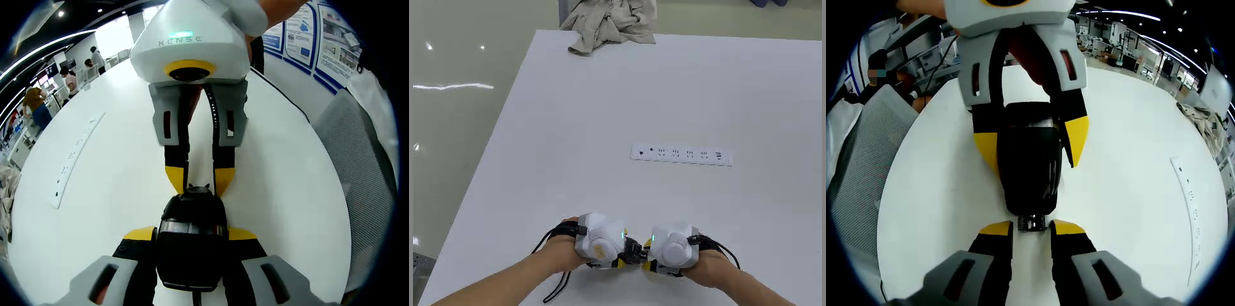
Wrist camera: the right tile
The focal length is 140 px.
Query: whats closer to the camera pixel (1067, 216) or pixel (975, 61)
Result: The nearer one is pixel (975, 61).
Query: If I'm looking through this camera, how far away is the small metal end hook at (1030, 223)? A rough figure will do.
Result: Somewhere near 112mm.
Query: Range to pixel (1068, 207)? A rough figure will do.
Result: About 134mm.
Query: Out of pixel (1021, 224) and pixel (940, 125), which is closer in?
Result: Pixel (1021, 224) is nearer.
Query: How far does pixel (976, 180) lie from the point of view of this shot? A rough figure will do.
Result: It's roughly 154mm from the lens.
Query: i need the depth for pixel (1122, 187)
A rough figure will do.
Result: The depth is 143mm.
